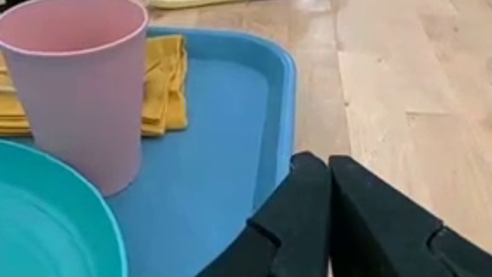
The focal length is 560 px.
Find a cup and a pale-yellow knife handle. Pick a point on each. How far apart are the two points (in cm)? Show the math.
Cup: at (69, 35), depth: about 35.4 cm
Pale-yellow knife handle: at (160, 0), depth: about 60.8 cm
Difference in the image plane: about 6.0 cm
Depth difference = 60.8 - 35.4 = 25.4 cm
Total distance = sqrt(difference in the image plane^2 + depth difference^2) = sqrt(6.0^2 + 25.4^2) = 26.1 cm
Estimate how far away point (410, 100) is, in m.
0.467
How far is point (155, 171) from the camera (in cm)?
37.7
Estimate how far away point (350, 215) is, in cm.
8.0
